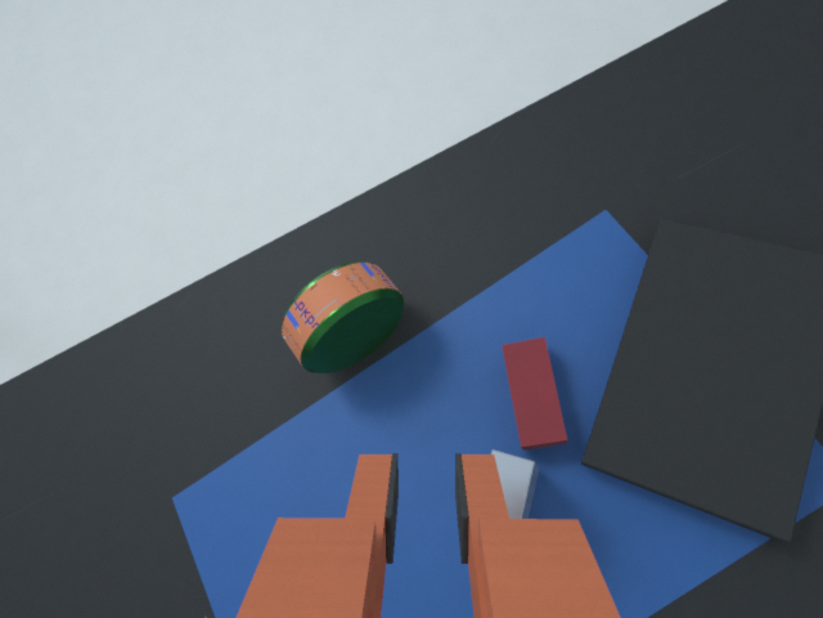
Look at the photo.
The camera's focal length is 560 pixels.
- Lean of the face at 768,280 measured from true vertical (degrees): 90°
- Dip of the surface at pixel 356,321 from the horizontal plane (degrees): 90°
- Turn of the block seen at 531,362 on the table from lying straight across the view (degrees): 83°
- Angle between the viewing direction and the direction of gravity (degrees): 24°
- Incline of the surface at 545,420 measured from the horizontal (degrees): 0°
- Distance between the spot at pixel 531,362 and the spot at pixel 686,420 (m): 0.10 m
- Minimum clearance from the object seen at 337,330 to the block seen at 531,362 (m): 0.07 m
